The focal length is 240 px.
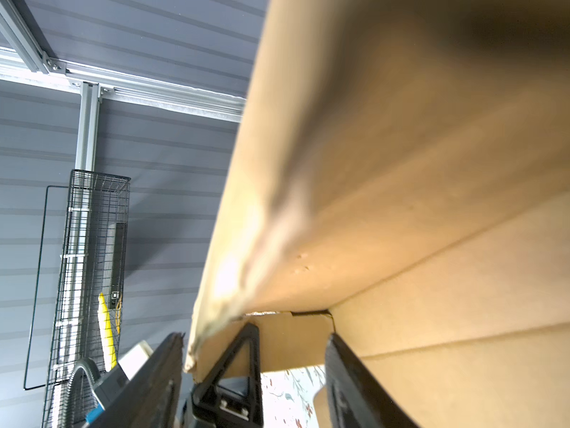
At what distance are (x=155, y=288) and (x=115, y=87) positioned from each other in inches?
17.43

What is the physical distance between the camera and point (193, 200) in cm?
58.6

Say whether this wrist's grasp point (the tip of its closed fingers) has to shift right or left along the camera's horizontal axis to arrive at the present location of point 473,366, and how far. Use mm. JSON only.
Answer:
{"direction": "right", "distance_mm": 134}

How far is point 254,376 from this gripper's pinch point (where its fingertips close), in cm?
17.5

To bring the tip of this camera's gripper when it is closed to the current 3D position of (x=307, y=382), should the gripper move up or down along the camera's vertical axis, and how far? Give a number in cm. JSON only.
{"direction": "down", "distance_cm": 17.3}

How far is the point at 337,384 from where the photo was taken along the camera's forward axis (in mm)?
86

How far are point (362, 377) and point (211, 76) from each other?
0.62 metres

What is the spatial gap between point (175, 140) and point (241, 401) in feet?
1.79

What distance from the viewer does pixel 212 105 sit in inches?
24.19

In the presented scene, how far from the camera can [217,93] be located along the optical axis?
1.992 ft

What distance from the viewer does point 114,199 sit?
1.613 ft

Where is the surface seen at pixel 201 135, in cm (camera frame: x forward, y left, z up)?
(61.2, 22.7, 19.6)

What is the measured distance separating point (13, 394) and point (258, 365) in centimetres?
53.8

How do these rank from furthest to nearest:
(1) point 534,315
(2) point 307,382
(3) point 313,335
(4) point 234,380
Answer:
(2) point 307,382, (3) point 313,335, (4) point 234,380, (1) point 534,315

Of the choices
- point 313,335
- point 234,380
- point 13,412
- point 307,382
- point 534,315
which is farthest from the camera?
point 13,412

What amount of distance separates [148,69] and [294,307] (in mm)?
561

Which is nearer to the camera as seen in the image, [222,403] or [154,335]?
[222,403]

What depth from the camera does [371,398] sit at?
2.64 inches

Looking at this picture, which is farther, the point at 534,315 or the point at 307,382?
the point at 307,382

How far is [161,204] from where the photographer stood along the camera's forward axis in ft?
1.80

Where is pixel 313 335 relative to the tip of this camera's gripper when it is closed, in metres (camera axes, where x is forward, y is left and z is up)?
(0.184, -0.043, -0.078)

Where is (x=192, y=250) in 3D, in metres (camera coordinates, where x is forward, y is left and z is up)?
(0.574, 0.233, -0.085)

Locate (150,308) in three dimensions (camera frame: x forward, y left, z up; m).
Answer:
(0.518, 0.310, -0.203)

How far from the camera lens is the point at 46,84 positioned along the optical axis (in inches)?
17.59

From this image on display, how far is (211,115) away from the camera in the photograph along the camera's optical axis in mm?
626

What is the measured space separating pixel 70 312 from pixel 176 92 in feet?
1.69

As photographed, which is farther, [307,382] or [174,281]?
[174,281]
